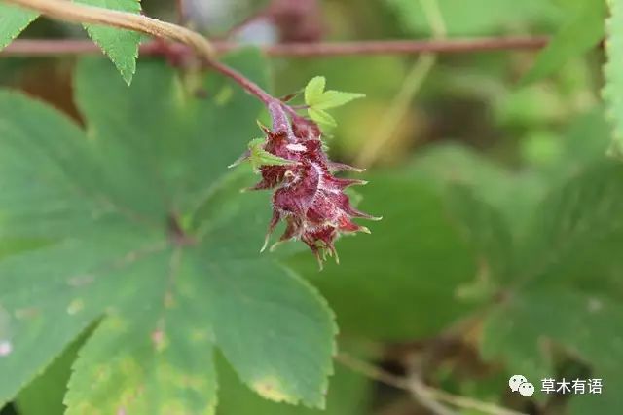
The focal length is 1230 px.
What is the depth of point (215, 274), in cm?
18.8
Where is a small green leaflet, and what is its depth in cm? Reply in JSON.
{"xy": [325, 100], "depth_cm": 16.7}
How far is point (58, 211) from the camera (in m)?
0.196
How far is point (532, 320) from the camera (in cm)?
20.9
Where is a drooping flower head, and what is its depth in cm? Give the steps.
Location: (304, 183)
Edges: (269, 105), (337, 259)
Size in pixels = √((337 − 269)² + (259 − 105)²) = 168 px
Physical size ≈ 2.2 cm
Distance from the camera = focal length × physical size ÷ size in pixels = 1230 × 2.2 ÷ 168 = 16.1 cm
